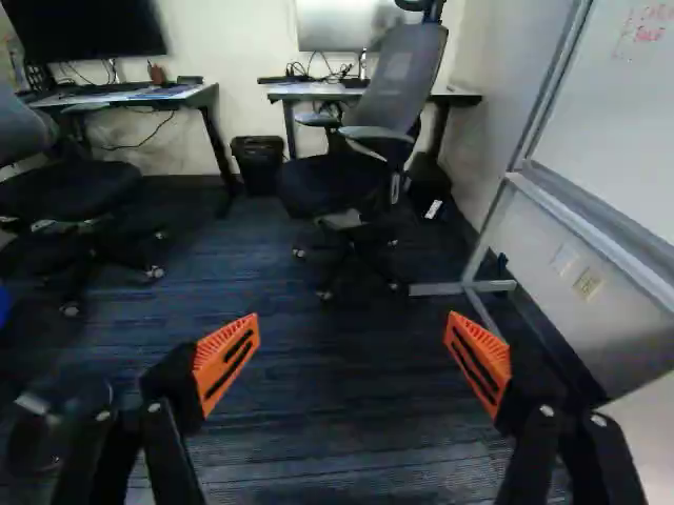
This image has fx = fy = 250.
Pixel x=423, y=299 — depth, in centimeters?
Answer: Estimated at 127.7 centimeters.
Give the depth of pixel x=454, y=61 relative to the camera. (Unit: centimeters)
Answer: About 177.4 centimeters.
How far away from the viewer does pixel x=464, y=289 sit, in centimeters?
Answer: Pixel x=464, y=289 sits about 121.5 centimeters away.
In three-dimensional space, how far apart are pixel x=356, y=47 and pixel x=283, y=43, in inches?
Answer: About 18.6 inches.
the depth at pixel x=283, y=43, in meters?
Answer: Maybe 1.601 meters.
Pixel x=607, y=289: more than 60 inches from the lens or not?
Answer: No
